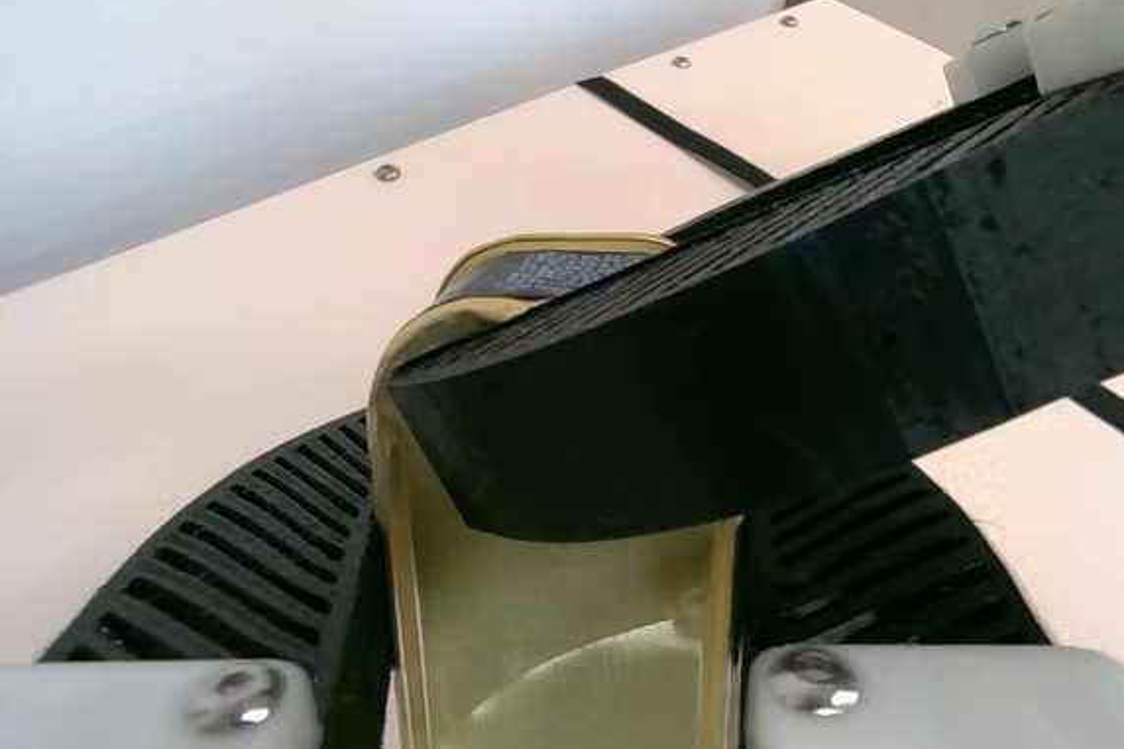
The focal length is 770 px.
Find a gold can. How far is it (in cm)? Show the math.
Position in the image: (570, 679)
Opposite edges: (391, 576), (733, 537)
Span in the image = sqrt((733 - 391)^2 + (576 - 537)^2) = 344 px
Real span ≈ 4.6 cm
Distance from the camera = focal length * real span / span in the image = 770 * 4.6 / 344 = 10.3 cm
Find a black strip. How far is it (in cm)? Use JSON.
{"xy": [625, 103], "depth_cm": 53.9}
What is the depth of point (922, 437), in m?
0.079
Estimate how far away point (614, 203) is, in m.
0.461
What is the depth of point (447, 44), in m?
0.507
